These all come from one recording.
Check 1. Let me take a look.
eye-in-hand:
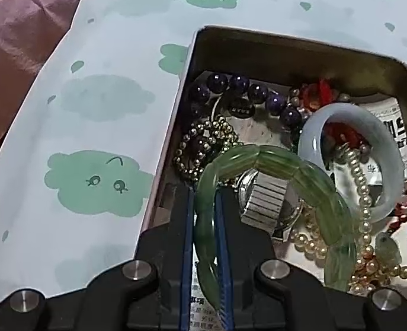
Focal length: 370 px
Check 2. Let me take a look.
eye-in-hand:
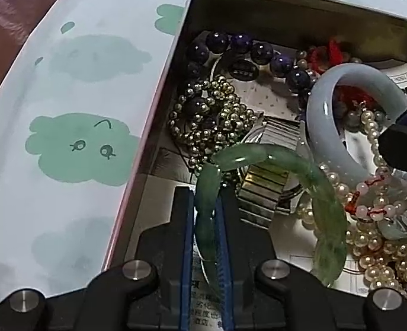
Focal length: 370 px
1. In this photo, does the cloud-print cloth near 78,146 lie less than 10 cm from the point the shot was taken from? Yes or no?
No.
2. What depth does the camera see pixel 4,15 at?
Looks like 58.3 cm.
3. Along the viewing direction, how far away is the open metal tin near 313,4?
Around 19.2 cm.
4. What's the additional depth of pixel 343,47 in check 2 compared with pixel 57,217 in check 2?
I'd say 6.4 cm.
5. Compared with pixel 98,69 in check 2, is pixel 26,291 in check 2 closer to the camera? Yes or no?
Yes.
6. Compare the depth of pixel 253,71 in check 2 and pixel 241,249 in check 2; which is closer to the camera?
Pixel 241,249 in check 2, by the look of it.
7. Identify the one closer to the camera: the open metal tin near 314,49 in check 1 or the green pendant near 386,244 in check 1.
It looks like the green pendant is nearer.
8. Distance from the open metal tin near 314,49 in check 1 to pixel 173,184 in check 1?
Approximately 12.4 cm.
